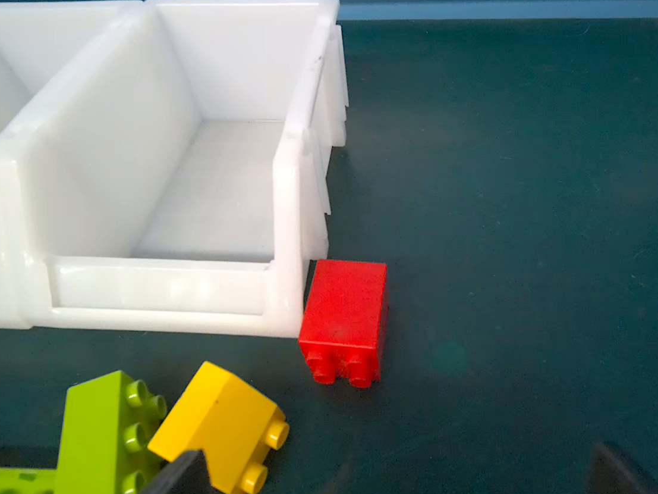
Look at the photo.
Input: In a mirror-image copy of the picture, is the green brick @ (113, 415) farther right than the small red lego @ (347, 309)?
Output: yes
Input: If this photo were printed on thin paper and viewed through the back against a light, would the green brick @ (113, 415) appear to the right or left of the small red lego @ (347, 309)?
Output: right
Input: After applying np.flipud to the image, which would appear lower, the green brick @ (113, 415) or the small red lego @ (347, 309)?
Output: the small red lego
